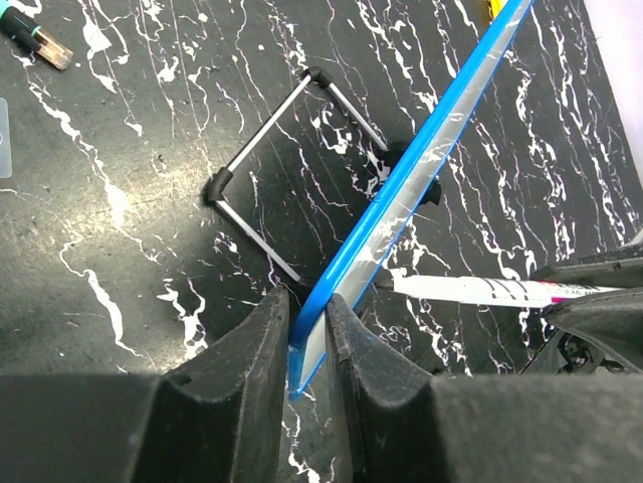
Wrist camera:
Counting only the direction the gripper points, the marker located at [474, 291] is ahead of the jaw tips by 0.006 m.
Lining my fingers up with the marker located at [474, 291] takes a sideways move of 0.062 m right.
